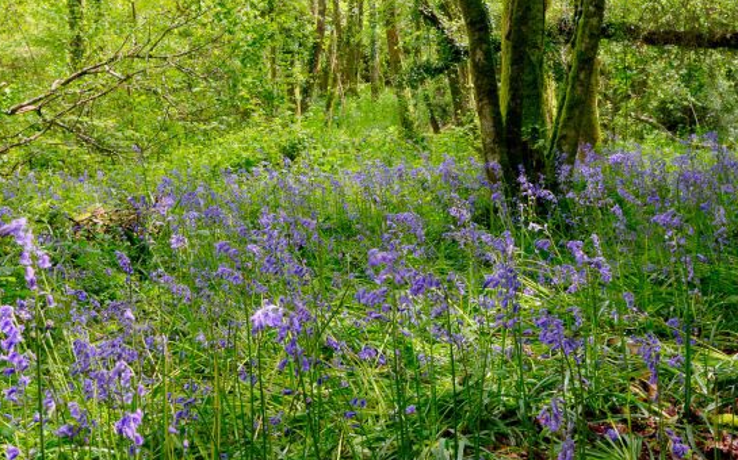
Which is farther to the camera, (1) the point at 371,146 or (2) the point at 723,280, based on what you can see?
(1) the point at 371,146

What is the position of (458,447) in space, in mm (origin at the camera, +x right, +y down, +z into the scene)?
(363, 887, 2773)

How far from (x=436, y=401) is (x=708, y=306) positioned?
7.02ft

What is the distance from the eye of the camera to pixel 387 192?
23.3 ft

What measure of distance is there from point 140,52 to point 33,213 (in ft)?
11.7

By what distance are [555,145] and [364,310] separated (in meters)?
2.97

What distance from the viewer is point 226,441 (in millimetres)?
3001

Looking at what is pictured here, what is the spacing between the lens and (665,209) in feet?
17.9

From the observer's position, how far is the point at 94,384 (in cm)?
220

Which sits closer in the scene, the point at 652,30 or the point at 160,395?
the point at 160,395

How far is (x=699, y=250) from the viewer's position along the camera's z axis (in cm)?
488

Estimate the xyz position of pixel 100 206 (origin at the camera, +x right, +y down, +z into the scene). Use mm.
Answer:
(-3093, -273, 7752)

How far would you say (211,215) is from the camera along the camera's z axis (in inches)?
183

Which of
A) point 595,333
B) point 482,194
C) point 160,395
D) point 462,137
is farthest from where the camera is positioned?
point 462,137

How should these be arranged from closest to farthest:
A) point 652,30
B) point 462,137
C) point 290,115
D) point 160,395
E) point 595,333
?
point 595,333 < point 160,395 < point 652,30 < point 462,137 < point 290,115

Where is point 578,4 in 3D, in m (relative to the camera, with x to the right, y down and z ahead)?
(1.98, -2.13, 6.52)

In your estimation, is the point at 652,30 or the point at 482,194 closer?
the point at 482,194

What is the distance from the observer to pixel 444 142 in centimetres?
1329

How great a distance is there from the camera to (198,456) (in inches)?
123

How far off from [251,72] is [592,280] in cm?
1045

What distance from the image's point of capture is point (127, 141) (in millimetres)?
9181

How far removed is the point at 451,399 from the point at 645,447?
0.87m

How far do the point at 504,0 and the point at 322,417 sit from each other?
5.31 metres
